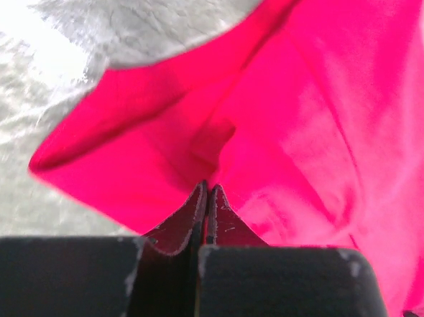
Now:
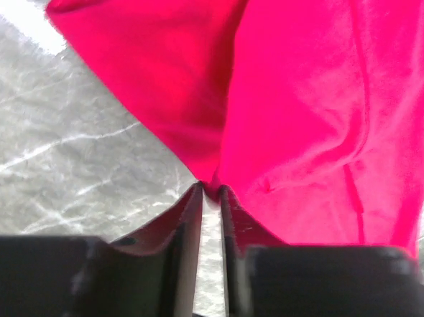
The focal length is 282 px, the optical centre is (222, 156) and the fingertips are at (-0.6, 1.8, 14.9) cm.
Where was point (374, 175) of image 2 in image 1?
[380, 233]
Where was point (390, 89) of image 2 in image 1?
[383, 167]
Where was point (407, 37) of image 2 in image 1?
[393, 126]
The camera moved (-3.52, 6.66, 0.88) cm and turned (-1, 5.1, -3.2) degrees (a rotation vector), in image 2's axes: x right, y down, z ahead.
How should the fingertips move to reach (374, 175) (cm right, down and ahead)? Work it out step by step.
Same point in image 1: (380, 233)
Lens distortion: small
With the camera's turn undone = (380, 233) rotated by (1, -5.1, 3.2) degrees = (344, 232)
Disparity in y = 232 - 175 = 57 px
Pixels from centre = 232 - 156 = 76 px
Depth = (focal length * move down - pixels from centre * move ahead) / disparity = (282 * 6.66 - 76 * 0.88) / 57 = (1878.12 - 66.88) / 57 = 1811.24 / 57 = 31.8 cm
Right of the camera ~ 17.3 cm
Down from the camera ~ 2.1 cm
From the fingertips = (right, down, depth) - fingertips = (17.3, 2.1, 31.8) - (-0.6, 1.8, 14.9) = (17.9, 0.3, 16.9) cm
Between the fingers? no
